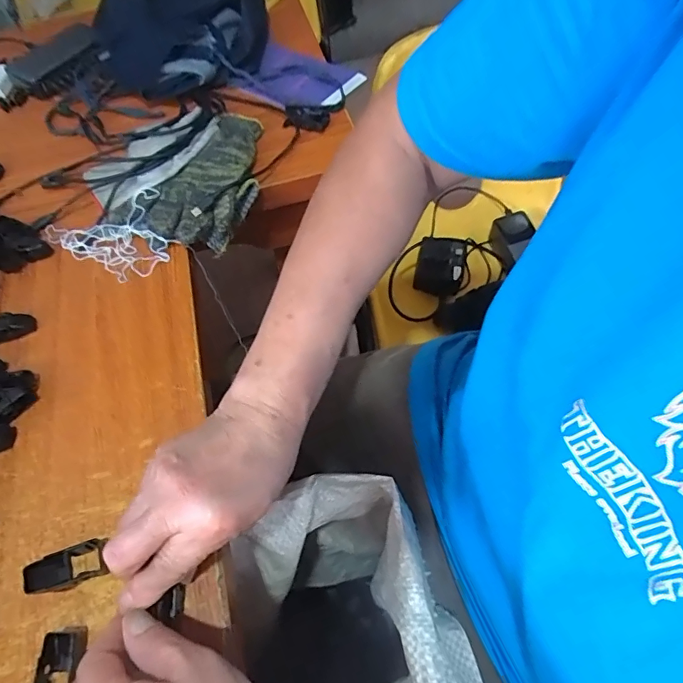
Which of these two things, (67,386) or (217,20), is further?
(217,20)

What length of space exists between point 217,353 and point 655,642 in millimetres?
899

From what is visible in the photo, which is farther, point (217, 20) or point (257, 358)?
point (217, 20)

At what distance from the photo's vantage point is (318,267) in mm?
312

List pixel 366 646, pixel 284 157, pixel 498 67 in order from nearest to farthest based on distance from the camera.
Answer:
pixel 498 67, pixel 284 157, pixel 366 646

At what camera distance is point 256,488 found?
26.4 cm

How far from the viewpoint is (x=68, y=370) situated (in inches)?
15.06

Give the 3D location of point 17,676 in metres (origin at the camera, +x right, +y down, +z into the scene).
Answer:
(-0.205, 0.211, 0.269)

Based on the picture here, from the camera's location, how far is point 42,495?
0.327m

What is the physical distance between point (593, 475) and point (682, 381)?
0.057 metres

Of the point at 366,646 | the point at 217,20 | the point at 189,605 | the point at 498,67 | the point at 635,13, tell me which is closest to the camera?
the point at 635,13

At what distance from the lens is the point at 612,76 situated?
0.221 metres

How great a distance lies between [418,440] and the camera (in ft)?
1.375

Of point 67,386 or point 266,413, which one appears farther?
point 67,386

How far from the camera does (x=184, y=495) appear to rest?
0.245 m

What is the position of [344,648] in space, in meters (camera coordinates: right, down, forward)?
(0.001, 0.437, 0.653)

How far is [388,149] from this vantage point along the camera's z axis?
1.059 feet

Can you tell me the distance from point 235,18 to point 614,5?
554mm

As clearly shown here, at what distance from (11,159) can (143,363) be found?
34.3 centimetres

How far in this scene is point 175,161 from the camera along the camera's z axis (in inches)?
18.85

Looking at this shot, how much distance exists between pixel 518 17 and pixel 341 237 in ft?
0.466

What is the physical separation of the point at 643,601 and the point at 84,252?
485mm

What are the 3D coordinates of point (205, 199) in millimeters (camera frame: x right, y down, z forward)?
(-136, -138, 456)
